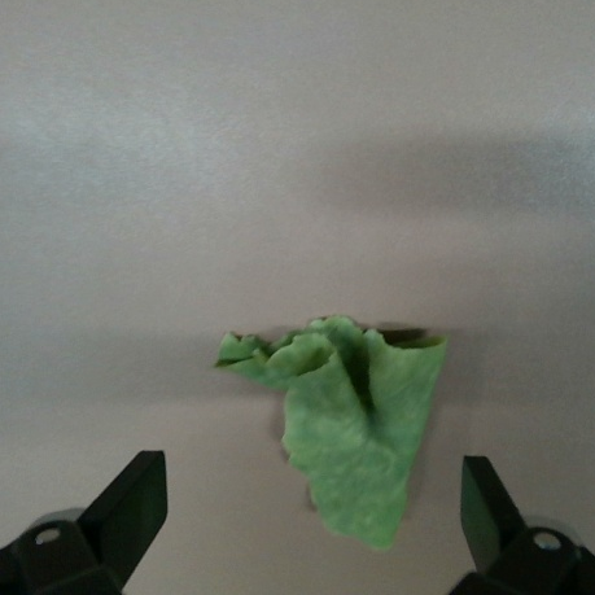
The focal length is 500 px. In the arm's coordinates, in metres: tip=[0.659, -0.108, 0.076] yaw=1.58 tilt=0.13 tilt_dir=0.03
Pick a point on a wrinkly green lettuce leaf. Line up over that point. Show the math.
Wrinkly green lettuce leaf: at (358, 390)
Spot straight below the gripper: (322, 398)
Gap right in the picture ≈ 0.016 m
Gap up in the picture ≈ 0.001 m
Picture right, in the arm's axes = (cos(yaw), sin(yaw)) = (cos(1.58), sin(1.58)) = (-0.009, 1.000)
Picture up, in the arm's axes = (-sin(yaw), cos(yaw)) = (-1.000, -0.009)
Move = gap right * picture right + gap up * picture up = 0.016 * (-0.009, 1.000) + 0.001 * (-1.000, -0.009) = (-0.001, 0.016) m
Target = tip + move = (0.659, -0.108) + (-0.001, 0.016) = (0.658, -0.092) m
Length of the move = sqrt((-0.001)^2 + 0.016^2) = 0.016 m
Lined up before moving (within 0.02 m)? 0.016 < 0.02, so yes
